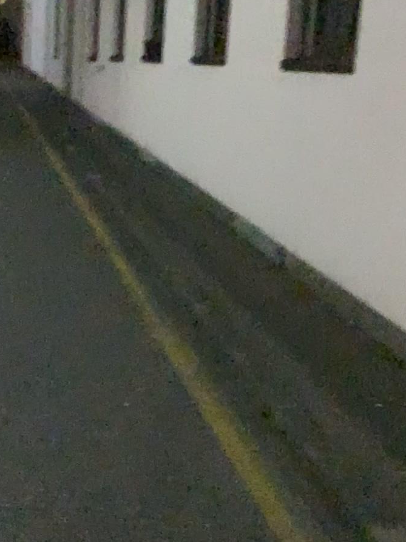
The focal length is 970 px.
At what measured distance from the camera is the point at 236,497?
303 cm

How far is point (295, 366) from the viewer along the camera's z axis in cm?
420

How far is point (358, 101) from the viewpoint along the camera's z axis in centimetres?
493

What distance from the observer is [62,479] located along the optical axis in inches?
118

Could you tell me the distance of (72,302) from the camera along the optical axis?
4.82 metres

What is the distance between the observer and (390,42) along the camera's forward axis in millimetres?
4567

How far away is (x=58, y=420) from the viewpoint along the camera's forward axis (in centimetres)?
344

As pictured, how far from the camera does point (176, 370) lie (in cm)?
408
